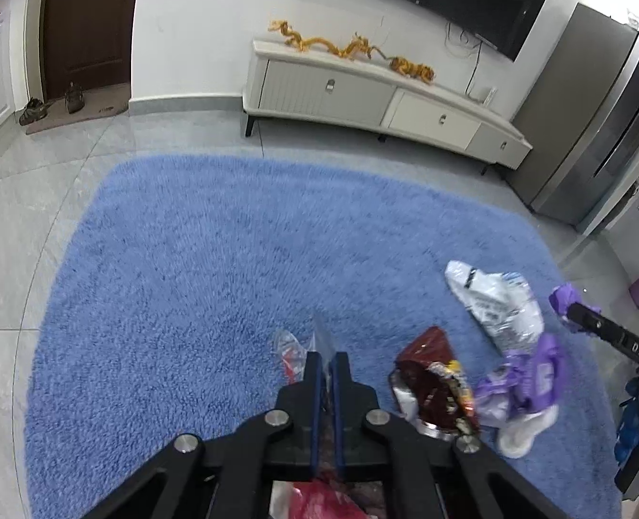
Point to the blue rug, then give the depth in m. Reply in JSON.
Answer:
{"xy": [179, 296], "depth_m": 0.173}

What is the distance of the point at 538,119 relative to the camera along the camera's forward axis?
147.3 centimetres

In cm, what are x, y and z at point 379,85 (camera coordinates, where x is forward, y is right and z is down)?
(112.8, 26.0, -78.8)

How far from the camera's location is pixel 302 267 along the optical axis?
0.212m

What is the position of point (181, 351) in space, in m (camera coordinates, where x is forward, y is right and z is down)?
(0.152, -0.081, 0.052)

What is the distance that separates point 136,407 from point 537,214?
7.823 ft

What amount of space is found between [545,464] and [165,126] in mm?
1583

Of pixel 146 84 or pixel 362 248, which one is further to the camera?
pixel 146 84

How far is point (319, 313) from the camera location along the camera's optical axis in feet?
0.630

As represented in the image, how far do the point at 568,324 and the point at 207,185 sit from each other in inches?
14.62

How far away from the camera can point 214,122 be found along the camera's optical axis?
1.239 metres

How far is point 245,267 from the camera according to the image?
7.86 inches

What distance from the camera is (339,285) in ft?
0.689

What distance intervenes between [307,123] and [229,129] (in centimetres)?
41.9

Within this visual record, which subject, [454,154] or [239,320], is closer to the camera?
[239,320]

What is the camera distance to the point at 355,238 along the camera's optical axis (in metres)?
0.245

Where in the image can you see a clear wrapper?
[320, 344]

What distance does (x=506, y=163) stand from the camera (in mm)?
1665

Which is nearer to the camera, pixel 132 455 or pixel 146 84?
pixel 132 455
